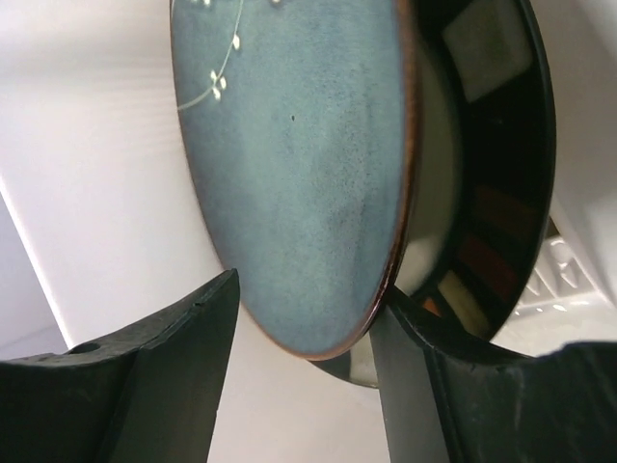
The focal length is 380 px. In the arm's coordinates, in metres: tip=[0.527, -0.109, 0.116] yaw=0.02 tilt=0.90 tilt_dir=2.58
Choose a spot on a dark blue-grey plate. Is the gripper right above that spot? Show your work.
Dark blue-grey plate: at (294, 89)
Spot straight below the gripper: (316, 269)
Gap right in the image ≈ -0.023 m
Gap up in the image ≈ 0.066 m
Image right, in the arm's axes = (cos(yaw), sin(yaw)) = (cos(0.02), sin(0.02)) = (1.000, 0.020)
Image up, in the arm's axes = (-sin(yaw), cos(yaw)) = (-0.020, 1.000)
Move = gap right · image right + gap up · image up = -0.023 · (1.000, 0.020) + 0.066 · (-0.020, 1.000) = (-0.024, 0.066) m
Target = tip + move = (0.527, -0.109) + (-0.024, 0.066) = (0.503, -0.043) m
Distance to move = √((-0.024)² + 0.066²) = 0.070 m
Lined up (within 0.02 m)? 0.070 ≥ 0.02, so no
